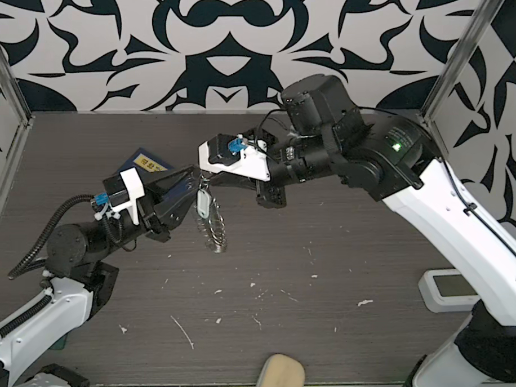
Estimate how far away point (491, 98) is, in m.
1.009
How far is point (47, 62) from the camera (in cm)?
113.7
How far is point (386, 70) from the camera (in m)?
1.174
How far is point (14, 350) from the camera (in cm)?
46.7
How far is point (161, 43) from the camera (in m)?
1.101
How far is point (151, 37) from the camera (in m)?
1.088
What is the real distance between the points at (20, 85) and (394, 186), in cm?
106.6
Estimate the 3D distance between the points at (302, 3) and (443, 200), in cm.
72.0
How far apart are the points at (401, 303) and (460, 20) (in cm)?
68.9
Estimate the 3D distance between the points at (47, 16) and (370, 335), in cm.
101.3
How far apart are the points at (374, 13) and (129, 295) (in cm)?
86.7
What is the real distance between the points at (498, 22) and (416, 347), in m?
0.763
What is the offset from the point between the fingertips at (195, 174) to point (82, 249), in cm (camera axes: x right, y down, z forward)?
-14.4, 9.4, -8.0
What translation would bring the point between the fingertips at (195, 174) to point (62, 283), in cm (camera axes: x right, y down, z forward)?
-18.5, 15.1, -3.6
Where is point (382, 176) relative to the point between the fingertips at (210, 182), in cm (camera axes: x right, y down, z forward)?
17.5, -1.7, -18.2
